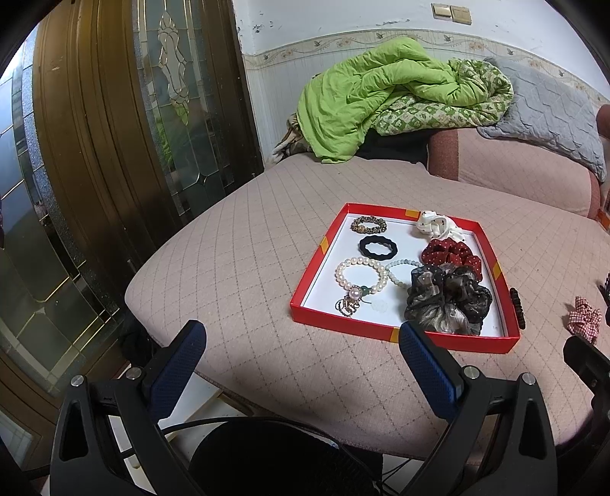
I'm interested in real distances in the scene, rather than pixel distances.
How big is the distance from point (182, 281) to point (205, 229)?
0.571 feet

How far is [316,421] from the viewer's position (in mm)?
189

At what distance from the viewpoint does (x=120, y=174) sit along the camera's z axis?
22.97 inches

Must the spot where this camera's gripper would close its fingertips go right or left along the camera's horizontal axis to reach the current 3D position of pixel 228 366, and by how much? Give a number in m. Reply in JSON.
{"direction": "left", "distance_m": 0.087}

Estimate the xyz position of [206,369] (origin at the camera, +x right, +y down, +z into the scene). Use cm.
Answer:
(-12.1, 14.2, 25.0)

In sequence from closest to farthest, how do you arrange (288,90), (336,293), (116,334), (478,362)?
(478,362)
(336,293)
(116,334)
(288,90)

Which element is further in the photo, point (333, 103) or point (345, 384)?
point (333, 103)

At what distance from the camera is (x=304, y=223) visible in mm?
455

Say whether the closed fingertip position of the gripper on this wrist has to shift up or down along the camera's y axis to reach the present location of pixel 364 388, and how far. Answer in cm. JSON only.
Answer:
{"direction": "down", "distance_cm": 9.6}

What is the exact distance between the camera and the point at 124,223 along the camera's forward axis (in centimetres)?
64.3

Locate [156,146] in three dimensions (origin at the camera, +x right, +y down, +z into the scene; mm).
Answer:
(-553, -410, 691)

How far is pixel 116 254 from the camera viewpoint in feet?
2.083

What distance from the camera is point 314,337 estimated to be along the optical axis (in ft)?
0.817

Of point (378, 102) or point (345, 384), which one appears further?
point (378, 102)

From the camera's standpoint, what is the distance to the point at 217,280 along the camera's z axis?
0.350 meters

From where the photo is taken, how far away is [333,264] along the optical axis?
334 millimetres

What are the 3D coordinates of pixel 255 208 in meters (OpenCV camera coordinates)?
(-0.113, -0.112, 0.543)

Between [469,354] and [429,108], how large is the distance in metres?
0.750

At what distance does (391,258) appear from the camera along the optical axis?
0.325m

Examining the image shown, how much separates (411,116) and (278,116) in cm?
75.7

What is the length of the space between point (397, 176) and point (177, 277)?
60.9 centimetres

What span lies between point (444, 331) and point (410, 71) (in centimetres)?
81.1

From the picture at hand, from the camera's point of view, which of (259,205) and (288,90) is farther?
(288,90)

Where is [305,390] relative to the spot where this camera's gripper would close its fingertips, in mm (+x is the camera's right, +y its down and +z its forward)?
(3, 102, 79)

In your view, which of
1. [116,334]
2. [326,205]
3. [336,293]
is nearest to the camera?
[336,293]

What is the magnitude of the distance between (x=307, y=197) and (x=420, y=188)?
30.5cm

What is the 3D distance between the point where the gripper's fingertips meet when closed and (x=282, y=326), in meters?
0.148
